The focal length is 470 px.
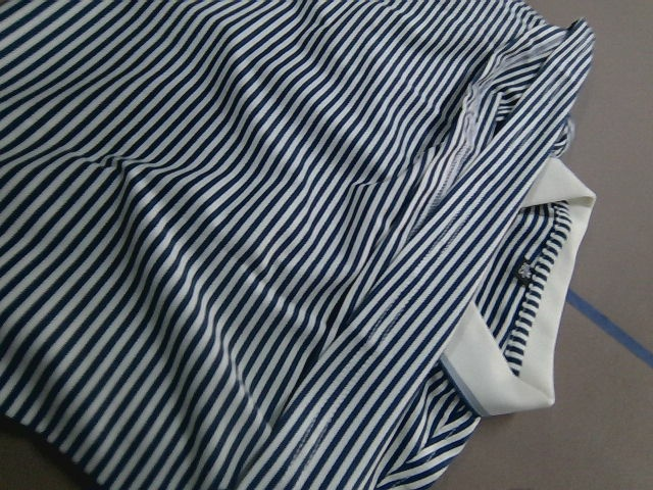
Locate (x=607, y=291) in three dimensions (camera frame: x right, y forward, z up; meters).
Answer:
(0.188, 0.316, -0.032)

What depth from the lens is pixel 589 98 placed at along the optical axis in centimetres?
37.0

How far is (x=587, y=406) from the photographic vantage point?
0.274 meters

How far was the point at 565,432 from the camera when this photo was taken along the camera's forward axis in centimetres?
26.2

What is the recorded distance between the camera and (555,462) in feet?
0.827

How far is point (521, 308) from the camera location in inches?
10.71

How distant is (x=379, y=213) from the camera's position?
0.859 feet

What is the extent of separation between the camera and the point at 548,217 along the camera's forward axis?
0.982 ft

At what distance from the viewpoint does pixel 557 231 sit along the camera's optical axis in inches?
11.65

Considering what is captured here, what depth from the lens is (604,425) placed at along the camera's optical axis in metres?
0.273

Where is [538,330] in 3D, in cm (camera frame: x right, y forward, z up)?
(11.9, 26.8, -4.9)
